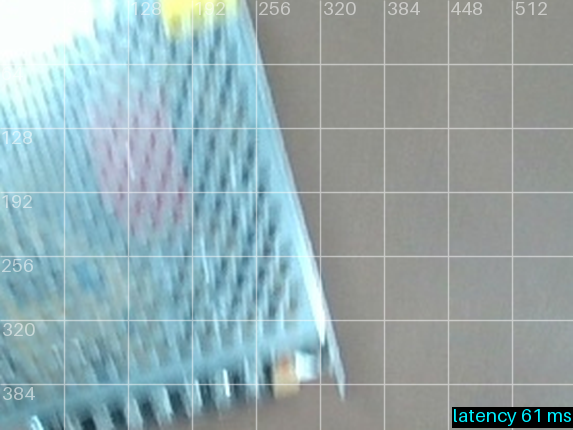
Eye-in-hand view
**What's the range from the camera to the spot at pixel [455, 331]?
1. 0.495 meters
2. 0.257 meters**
2.

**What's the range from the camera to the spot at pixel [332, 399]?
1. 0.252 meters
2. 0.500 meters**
1.

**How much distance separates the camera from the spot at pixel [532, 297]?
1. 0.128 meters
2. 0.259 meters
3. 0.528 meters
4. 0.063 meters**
2.

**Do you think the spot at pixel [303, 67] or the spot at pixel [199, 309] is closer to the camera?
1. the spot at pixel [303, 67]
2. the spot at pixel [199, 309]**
2.

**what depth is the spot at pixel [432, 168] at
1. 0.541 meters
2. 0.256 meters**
2.

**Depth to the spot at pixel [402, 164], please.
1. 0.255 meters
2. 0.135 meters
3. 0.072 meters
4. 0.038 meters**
1.

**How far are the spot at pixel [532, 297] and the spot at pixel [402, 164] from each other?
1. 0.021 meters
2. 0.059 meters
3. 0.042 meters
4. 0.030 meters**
2.

